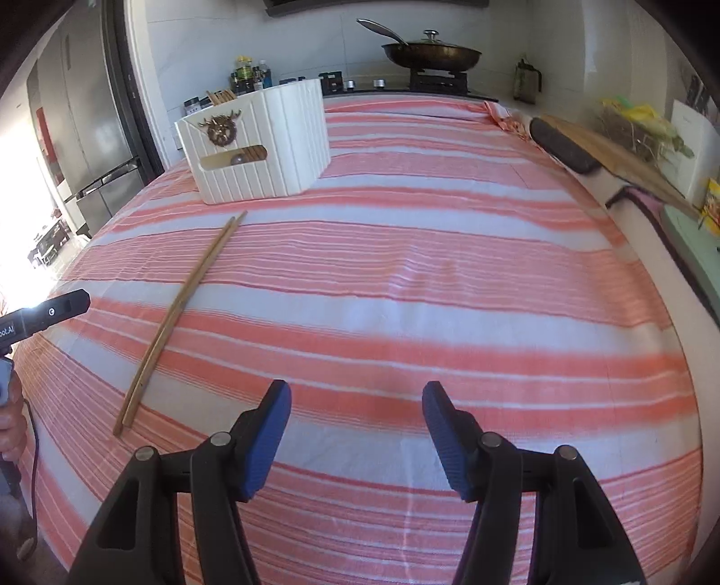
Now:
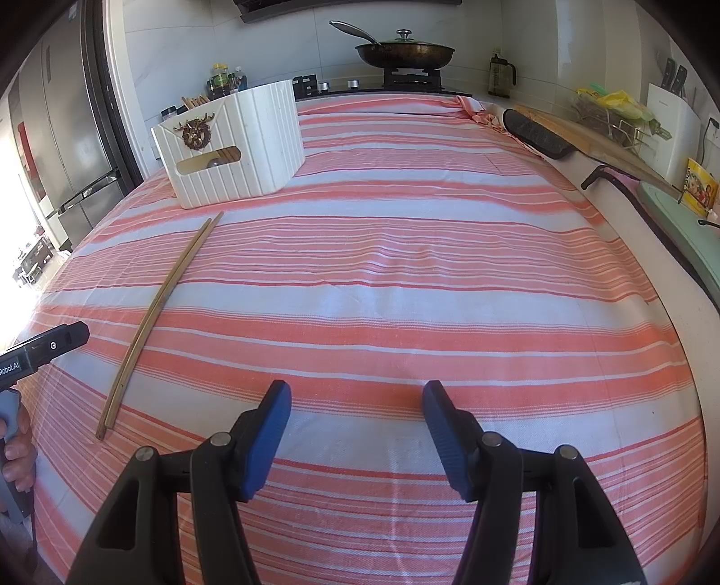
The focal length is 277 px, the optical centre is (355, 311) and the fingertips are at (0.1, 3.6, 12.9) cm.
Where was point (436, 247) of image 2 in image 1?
[461, 262]
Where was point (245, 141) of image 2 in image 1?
[271, 139]
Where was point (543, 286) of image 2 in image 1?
[562, 309]
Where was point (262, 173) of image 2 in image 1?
[288, 173]
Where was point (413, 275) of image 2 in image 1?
[437, 291]
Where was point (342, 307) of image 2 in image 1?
[367, 321]
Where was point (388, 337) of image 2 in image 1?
[411, 354]
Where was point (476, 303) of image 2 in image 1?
[497, 324]
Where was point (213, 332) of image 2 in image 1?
[236, 337]
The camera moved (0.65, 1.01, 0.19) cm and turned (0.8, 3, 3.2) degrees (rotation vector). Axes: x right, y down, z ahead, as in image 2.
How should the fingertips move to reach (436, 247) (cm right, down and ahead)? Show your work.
Match in image 1: (461, 262)
Lens distortion: small
Without the rotation = (461, 262) rotated by (-0.8, -3, -3.2) degrees = (442, 262)
Parallax in y = 262 − 247 = 15 px
Pixels from centre = 262 − 311 = -49 px
Depth = (focal length × move down − pixels from centre × move ahead) ÷ parallax = (277 × 1.01 − (-49) × 0.19) ÷ 15 = (279.77 − (-9.31)) ÷ 15 = 289.08 ÷ 15 = 19.3 cm
Right of the camera ≈ 5.9 cm
Down from the camera ≈ -4.7 cm
From the fingertips = (right, down, depth) − fingertips = (5.9, -4.7, 19.3) − (0.1, 3.6, 12.9) = (5.8, -8.3, 6.4) cm
Is that point where the fingertips would close? no
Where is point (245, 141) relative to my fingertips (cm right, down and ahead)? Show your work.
Match in image 1: (271, 139)
Lens distortion: too large to triangulate
Estimated depth ≈ 22.5 cm
Right of the camera ≈ -11.1 cm
Down from the camera ≈ -17.2 cm
From the fingertips = (right, down, depth) − fingertips = (-11.1, -17.2, 22.5) − (0.1, 3.6, 12.9) = (-11.2, -20.8, 9.6) cm
Is that point where the fingertips would close? no
